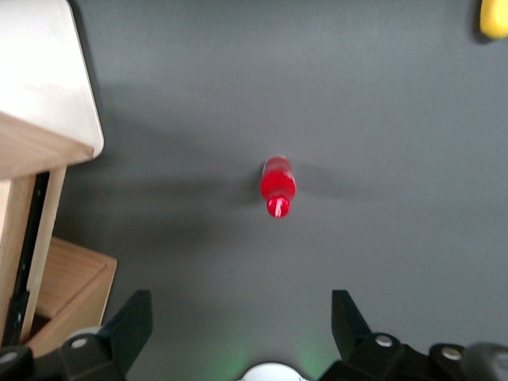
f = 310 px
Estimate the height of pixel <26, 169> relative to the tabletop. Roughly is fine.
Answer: 27 cm
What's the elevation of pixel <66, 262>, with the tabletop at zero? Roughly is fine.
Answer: 6 cm
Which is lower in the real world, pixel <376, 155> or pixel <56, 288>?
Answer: pixel <376, 155>
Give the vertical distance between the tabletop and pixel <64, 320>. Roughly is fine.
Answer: 17 cm
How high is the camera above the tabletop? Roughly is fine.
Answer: 54 cm
